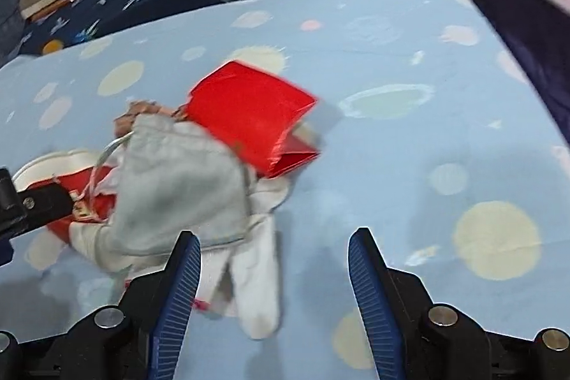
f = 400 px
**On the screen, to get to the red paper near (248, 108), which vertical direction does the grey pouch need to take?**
Up.

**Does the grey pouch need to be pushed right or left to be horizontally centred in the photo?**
Right.

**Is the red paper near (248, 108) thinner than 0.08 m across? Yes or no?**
Yes.

